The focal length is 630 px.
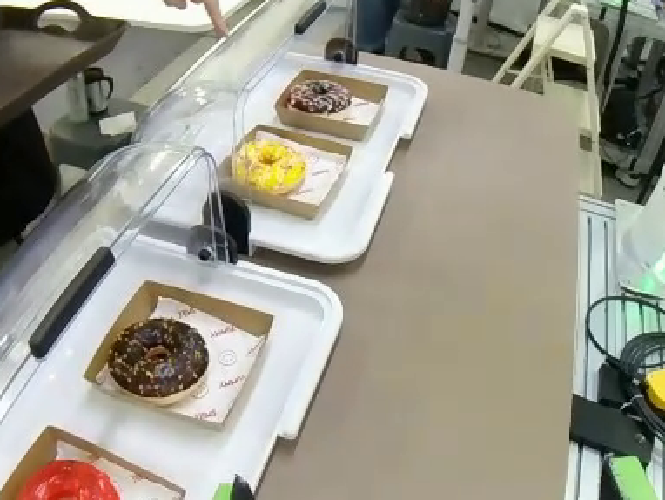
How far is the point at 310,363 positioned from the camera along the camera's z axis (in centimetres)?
57.5

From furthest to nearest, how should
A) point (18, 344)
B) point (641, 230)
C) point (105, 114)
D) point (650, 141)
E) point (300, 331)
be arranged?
1. point (650, 141)
2. point (105, 114)
3. point (641, 230)
4. point (300, 331)
5. point (18, 344)

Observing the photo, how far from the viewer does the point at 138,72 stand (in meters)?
2.566

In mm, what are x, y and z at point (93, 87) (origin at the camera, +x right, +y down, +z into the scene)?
(-714, -487, 1755)

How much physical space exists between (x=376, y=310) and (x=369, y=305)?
1.0 centimetres

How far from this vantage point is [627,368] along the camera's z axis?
2.577 ft

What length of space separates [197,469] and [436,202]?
45.7 centimetres

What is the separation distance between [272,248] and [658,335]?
582 millimetres

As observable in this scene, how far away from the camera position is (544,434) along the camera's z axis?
1.853ft

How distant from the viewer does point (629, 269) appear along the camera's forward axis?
0.955 m

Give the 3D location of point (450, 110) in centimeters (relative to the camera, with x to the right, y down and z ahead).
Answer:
(18.5, -22.4, 97.9)

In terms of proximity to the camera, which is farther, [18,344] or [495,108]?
[495,108]

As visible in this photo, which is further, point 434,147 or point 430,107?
point 430,107

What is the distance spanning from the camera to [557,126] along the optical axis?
97.7 centimetres

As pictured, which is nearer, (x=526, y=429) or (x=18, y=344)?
(x=18, y=344)

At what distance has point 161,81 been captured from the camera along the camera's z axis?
2.511 m

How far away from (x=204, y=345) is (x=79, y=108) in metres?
1.458

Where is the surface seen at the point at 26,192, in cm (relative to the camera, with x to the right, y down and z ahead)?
(-46.7, -9.3, 88.9)

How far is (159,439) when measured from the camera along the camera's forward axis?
527 mm

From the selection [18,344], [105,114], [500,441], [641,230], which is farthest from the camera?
[105,114]

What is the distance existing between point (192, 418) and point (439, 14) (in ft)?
7.608

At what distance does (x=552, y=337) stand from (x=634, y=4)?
194.8 centimetres

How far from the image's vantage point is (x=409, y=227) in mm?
764
